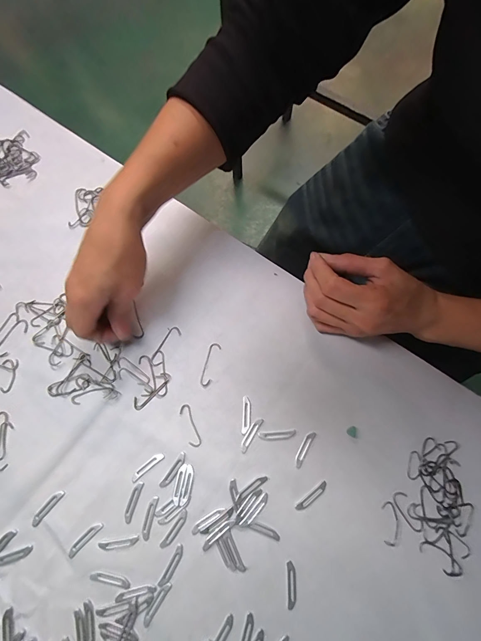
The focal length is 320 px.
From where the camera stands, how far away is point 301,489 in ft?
0.92

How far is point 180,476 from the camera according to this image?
0.29m

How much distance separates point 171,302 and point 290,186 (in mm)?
1114

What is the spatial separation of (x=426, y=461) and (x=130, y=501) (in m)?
0.27

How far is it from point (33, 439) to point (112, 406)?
7.9 centimetres

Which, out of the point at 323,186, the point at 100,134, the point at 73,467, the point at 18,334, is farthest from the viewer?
the point at 100,134

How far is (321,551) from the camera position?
264 mm

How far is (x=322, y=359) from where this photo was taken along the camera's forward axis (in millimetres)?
311

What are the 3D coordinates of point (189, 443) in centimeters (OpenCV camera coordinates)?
(-4.8, 11.4, 29.4)

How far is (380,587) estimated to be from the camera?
0.25m

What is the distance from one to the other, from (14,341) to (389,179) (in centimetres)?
43.5

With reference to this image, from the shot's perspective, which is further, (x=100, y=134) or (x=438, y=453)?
(x=100, y=134)

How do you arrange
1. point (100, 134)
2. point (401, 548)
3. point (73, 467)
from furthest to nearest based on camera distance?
point (100, 134) → point (73, 467) → point (401, 548)

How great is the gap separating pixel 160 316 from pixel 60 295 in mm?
111

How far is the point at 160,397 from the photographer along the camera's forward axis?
0.31 metres

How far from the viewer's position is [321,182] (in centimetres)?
45.9

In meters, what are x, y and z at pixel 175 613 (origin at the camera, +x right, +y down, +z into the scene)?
(-0.052, 0.238, 0.257)

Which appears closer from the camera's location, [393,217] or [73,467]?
[73,467]

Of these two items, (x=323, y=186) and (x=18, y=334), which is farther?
(x=323, y=186)

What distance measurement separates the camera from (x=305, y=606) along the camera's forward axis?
254 millimetres

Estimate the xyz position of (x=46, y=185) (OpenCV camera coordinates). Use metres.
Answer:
(-0.233, -0.162, 0.380)

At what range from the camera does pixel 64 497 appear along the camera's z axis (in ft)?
0.93

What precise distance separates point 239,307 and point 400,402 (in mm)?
178
